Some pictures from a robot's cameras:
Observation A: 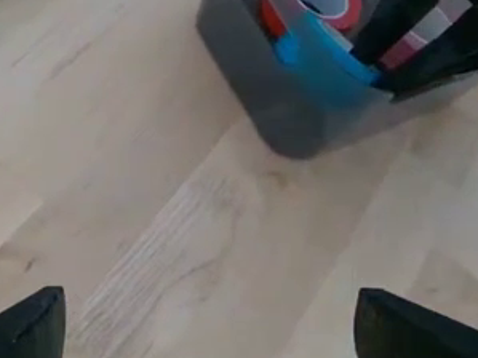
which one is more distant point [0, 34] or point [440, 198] point [440, 198]
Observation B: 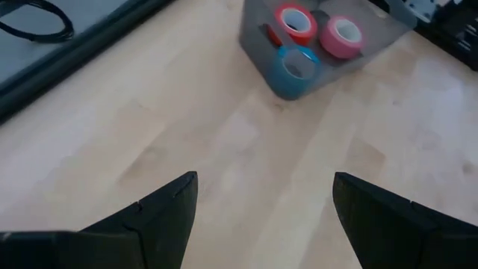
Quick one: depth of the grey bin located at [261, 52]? 28.8 centimetres
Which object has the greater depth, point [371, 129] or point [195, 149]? point [371, 129]
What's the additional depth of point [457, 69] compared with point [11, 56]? 17.9 centimetres
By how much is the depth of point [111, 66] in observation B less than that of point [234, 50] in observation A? 4.5 centimetres
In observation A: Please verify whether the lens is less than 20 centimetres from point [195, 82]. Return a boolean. false
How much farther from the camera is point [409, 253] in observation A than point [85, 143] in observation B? 9.5 centimetres
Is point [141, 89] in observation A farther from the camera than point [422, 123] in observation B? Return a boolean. false
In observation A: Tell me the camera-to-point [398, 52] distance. 33.1 centimetres
